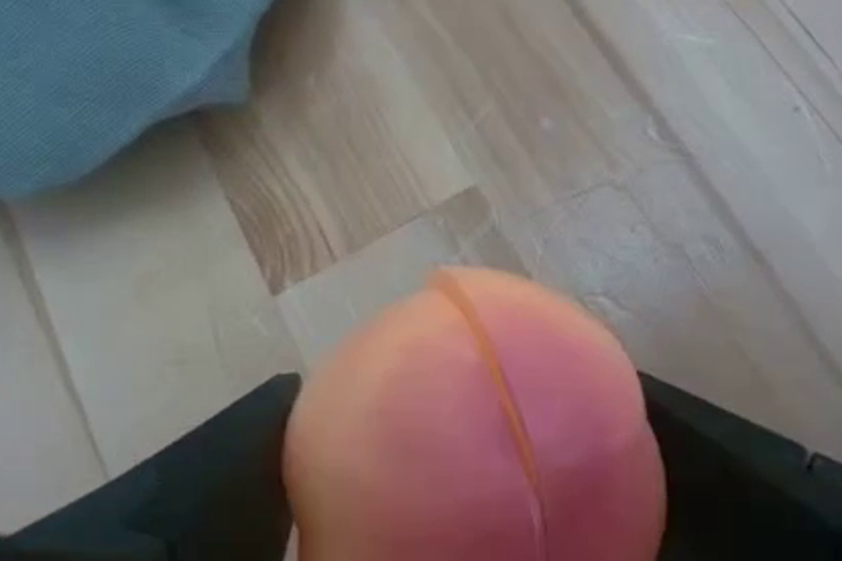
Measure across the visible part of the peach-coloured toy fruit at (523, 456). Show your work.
Real span ≈ 4.5 cm
Edge pixels: (285, 456), (657, 456)
Span in pixels = 657 − 285 = 372 px
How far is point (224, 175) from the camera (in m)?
0.132
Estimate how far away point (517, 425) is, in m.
0.072
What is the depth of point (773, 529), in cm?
6.7
